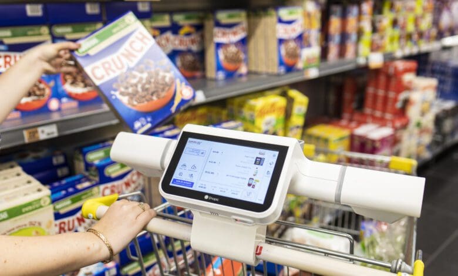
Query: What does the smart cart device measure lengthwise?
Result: 0.548 m.
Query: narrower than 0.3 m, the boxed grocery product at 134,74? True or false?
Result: True.
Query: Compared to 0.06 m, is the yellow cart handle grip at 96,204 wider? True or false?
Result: False.
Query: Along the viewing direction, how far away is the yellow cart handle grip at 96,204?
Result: 1.214 m.
